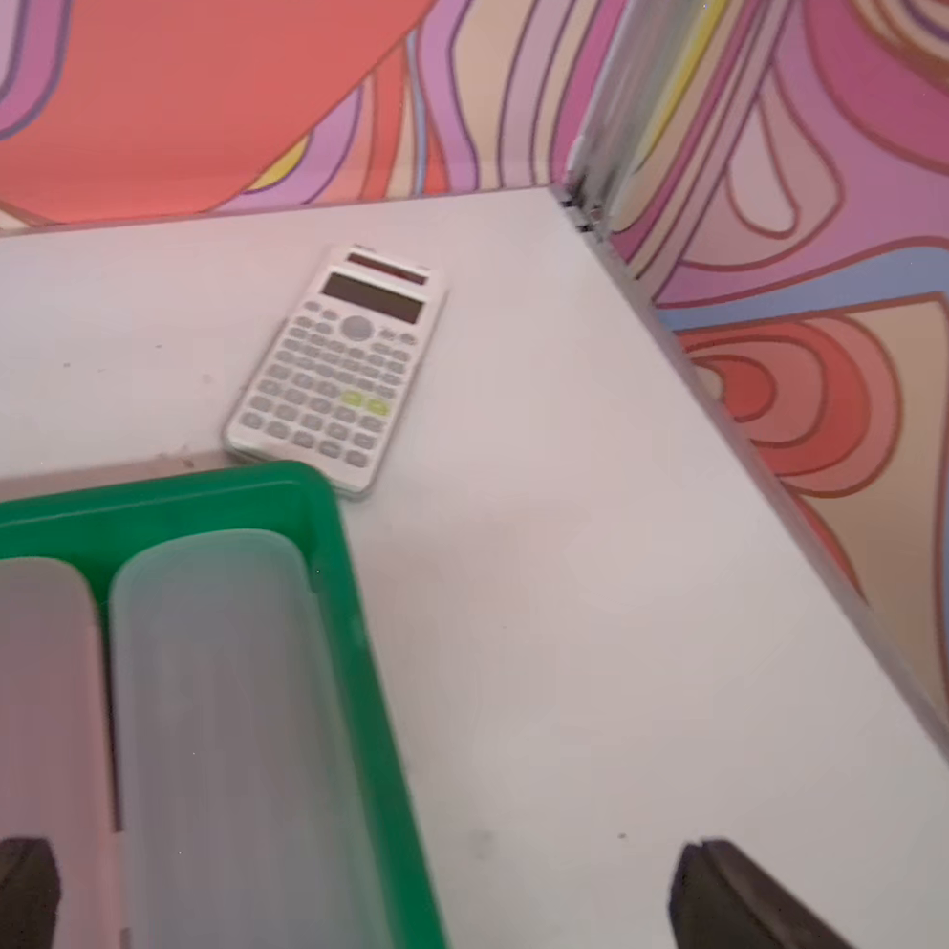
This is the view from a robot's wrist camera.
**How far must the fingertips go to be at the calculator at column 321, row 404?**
around 268 millimeters

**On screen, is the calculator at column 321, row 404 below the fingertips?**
no

